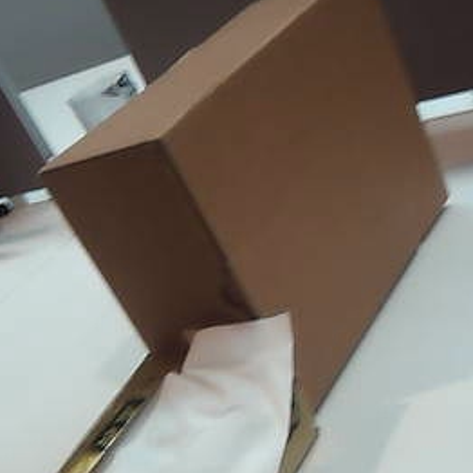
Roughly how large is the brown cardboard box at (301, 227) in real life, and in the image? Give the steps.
True span ≈ 18.5 cm
Edges: (190, 52), (365, 328)
Span in pixels = √((365 - 190)² + (328 - 52)²) = 327 px
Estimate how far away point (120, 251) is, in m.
0.42
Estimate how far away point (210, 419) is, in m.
0.37
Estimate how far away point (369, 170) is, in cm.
48.8
